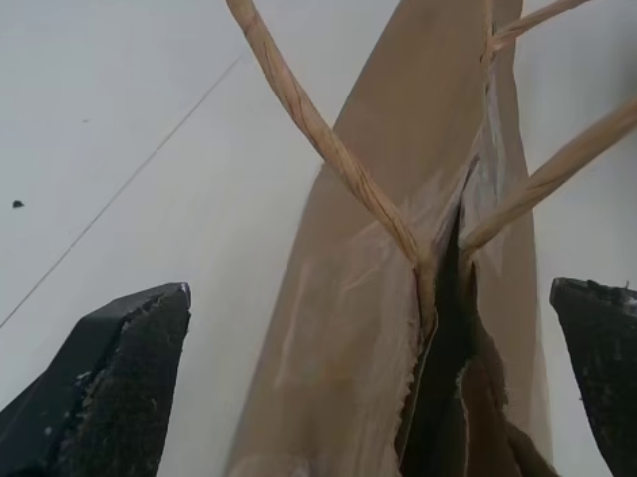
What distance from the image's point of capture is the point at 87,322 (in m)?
0.077

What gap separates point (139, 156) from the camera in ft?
0.944

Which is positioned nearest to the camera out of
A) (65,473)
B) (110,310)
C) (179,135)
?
(65,473)

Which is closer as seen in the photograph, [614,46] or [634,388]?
[634,388]

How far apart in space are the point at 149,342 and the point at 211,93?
26.4 centimetres

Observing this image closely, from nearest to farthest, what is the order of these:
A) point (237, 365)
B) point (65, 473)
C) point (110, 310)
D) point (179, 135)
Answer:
point (65, 473), point (110, 310), point (237, 365), point (179, 135)

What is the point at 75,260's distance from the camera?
242 millimetres

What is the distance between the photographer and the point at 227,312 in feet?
0.740

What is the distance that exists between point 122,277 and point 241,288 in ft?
0.174

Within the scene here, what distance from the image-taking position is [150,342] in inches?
3.27

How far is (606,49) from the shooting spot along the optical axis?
1.184 ft

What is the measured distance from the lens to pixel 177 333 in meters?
0.097

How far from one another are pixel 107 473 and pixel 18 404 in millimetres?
14

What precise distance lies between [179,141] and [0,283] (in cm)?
11.4

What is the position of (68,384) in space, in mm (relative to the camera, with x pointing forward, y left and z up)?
(65, 30, -18)

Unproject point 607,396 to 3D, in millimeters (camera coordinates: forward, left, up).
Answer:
(81, -45, -25)

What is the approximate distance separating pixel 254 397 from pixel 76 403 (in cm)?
14.3

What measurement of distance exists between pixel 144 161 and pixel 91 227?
0.050m

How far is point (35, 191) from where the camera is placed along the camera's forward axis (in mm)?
270

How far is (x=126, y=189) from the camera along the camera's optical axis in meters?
0.271

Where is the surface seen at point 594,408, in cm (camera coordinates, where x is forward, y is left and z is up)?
(8.5, -4.5, -2.8)

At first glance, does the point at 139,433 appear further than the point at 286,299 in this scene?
No

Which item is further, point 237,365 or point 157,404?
point 237,365
